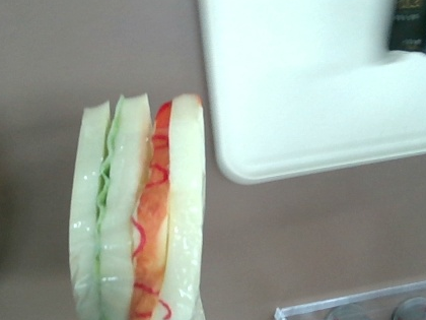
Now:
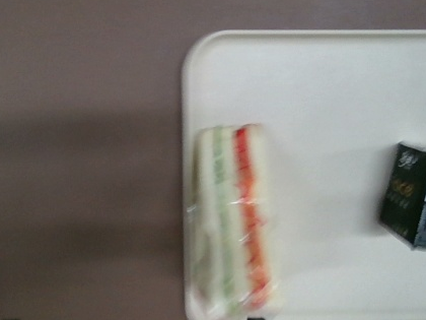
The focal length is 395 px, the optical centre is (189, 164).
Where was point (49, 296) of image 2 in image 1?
hidden
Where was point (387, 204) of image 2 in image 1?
[396, 25]
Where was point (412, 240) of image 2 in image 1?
[424, 46]
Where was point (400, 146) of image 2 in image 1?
out of view
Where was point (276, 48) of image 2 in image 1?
out of view
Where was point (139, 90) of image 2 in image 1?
out of view
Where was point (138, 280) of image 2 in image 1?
hidden
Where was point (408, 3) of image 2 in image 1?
out of view
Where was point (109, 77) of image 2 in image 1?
out of view
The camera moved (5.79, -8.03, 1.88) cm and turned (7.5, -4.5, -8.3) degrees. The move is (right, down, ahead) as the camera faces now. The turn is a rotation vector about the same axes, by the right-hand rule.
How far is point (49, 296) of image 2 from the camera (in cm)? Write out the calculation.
Same point in image 1: hidden, so can't triangulate
Estimated depth ≈ 35.8 cm
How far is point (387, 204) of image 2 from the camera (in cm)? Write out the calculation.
Same point in image 1: (396, 25)
Lens distortion: small
With the camera's turn undone = (396, 25) rotated by (-7.5, 4.5, 8.3) degrees = (444, 109)
Disparity in y = 109 - 204 = -95 px
Pixels from centre = 109 - 164 = -55 px
Depth = (focal length × move down - pixels from centre × move ahead) / disparity = (395 × (-8.03) - (-55) × 1.88) / (-95) = (-3171.85 - (-103.4)) / (-95) = -3068.45 / (-95) = 32.3 cm
